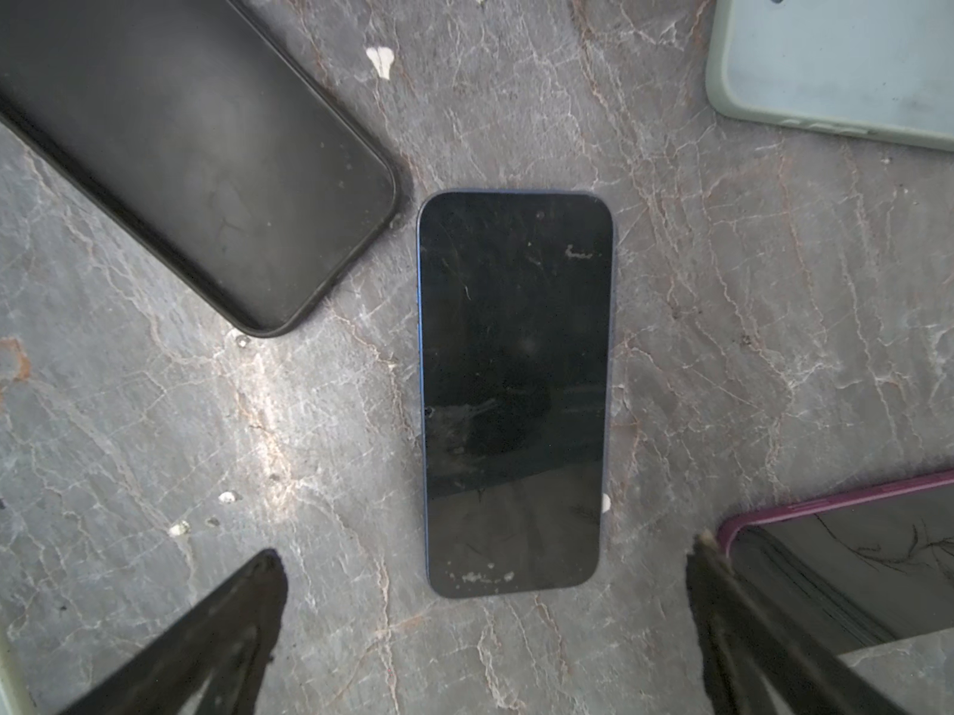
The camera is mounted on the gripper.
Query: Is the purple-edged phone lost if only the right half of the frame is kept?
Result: No
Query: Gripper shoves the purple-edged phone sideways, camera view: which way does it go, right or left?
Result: Right
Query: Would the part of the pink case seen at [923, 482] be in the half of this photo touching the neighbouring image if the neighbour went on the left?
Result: No
